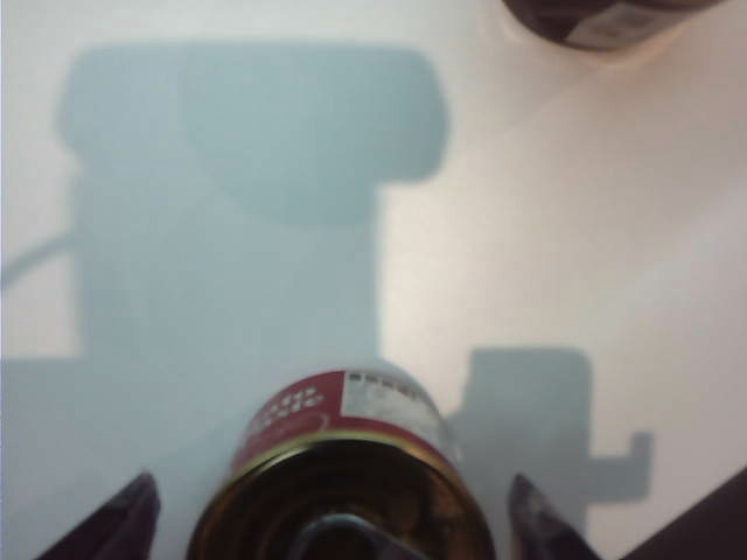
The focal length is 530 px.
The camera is 0.120 metres above the tabletop.
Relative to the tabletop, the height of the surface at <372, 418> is 0.030 metres.
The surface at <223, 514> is 0.038 metres above the tabletop.
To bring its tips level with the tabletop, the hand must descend 0.032 metres.
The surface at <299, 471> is 0.037 metres above the tabletop.
